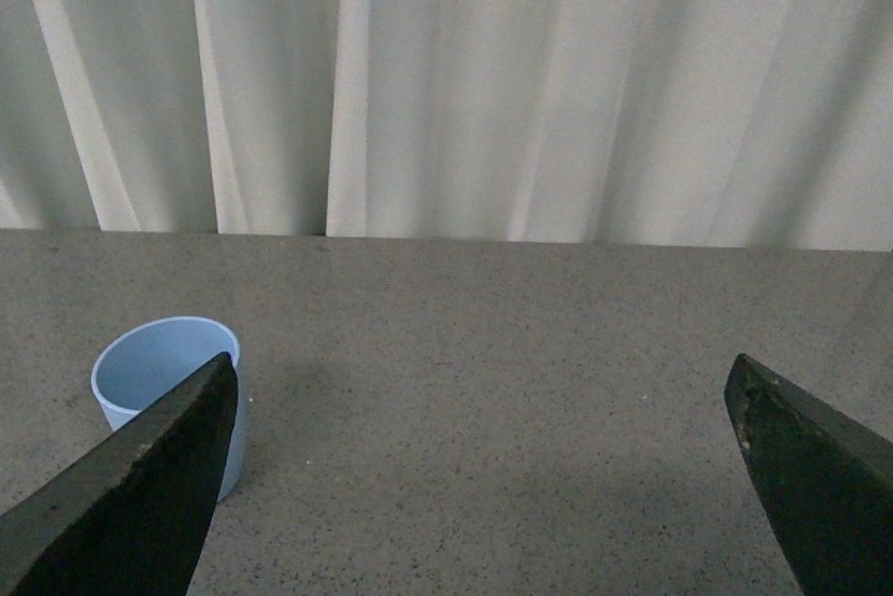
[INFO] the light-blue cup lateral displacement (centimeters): left 17.9
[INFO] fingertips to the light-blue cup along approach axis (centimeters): 20.2
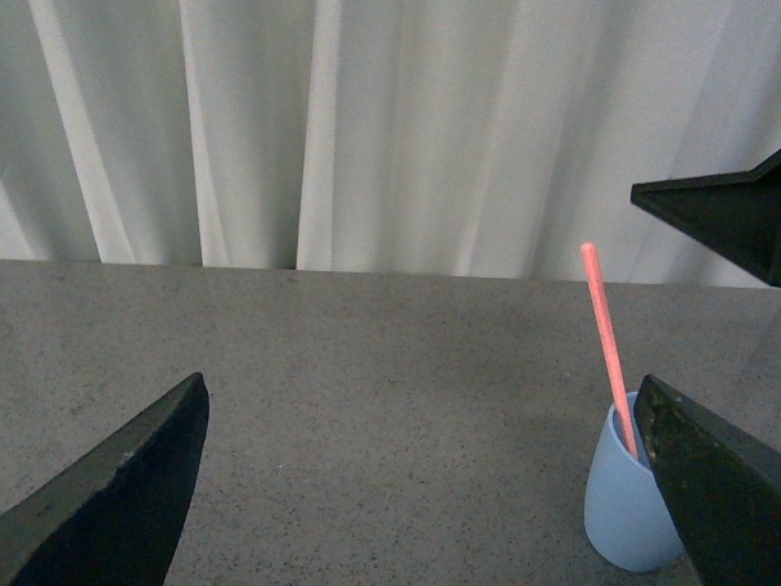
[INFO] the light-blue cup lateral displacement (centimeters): right 15.6
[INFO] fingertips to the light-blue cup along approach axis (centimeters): 11.7
